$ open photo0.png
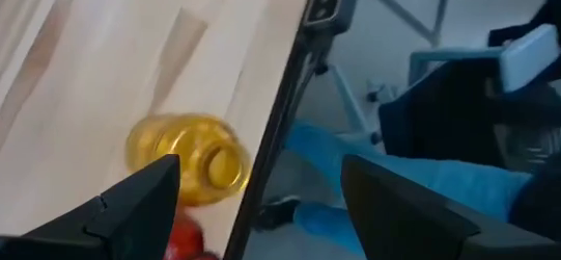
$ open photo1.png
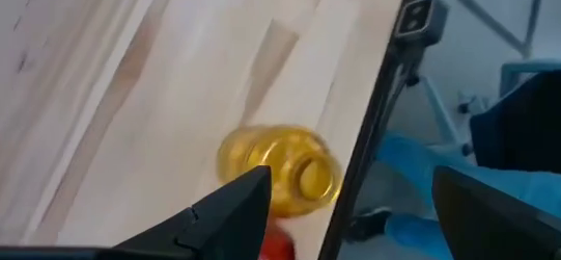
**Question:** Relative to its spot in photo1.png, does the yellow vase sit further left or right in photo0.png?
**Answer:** Left

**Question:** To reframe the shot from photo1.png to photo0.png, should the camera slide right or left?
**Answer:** Right

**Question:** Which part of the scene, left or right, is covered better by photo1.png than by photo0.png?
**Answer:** Left

